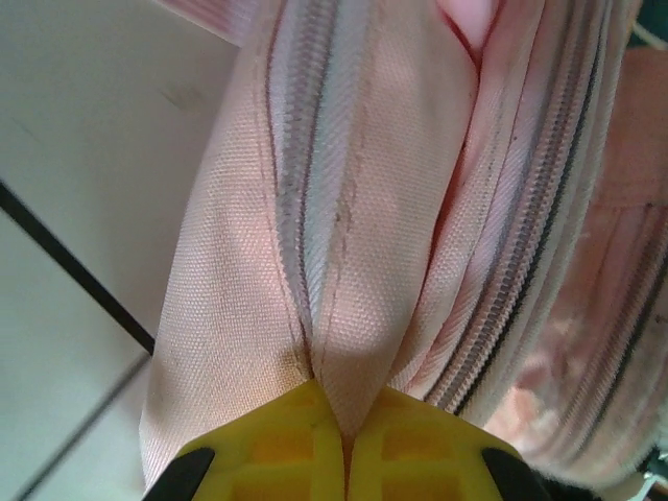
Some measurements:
- closest to lens, the spot at pixel x=387, y=278 or the spot at pixel x=505, y=118: the spot at pixel x=387, y=278
- range to the spot at pixel x=249, y=132: 0.09 m
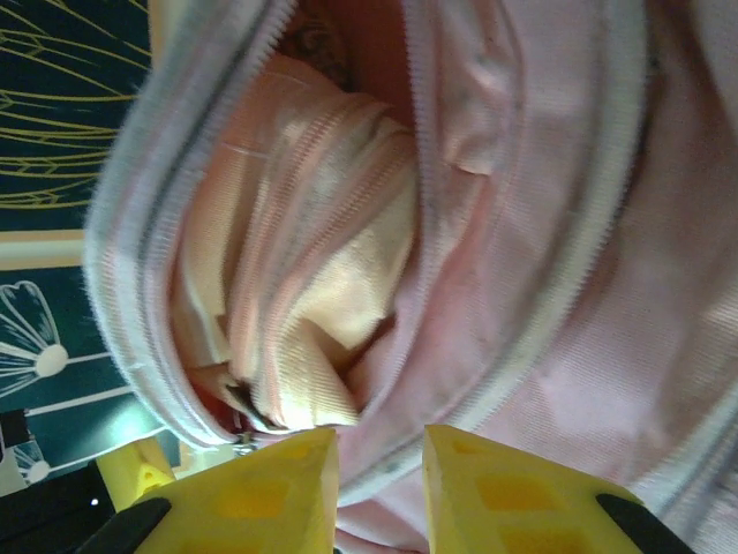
- closest to lens, the spot at pixel x=74, y=410 or the spot at pixel x=565, y=493: the spot at pixel x=565, y=493
- range to the spot at pixel x=135, y=447: 0.26 m
